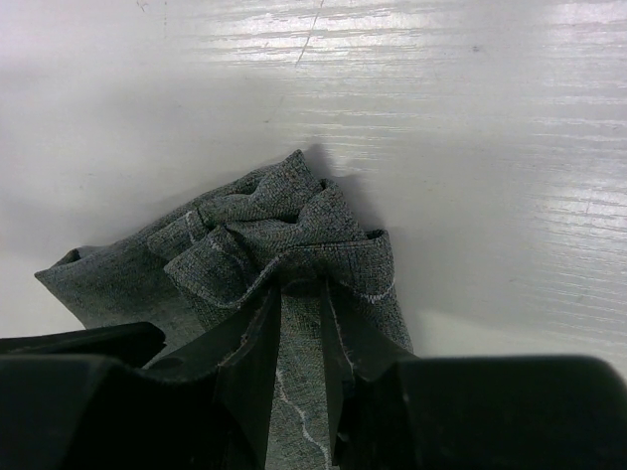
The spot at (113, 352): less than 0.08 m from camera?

no

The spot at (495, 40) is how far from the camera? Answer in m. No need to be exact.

0.10

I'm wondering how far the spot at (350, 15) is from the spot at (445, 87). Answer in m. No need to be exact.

0.03

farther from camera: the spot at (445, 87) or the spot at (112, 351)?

spot at (112, 351)

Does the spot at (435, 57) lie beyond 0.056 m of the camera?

yes

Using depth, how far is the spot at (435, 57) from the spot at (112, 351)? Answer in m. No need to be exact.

0.15

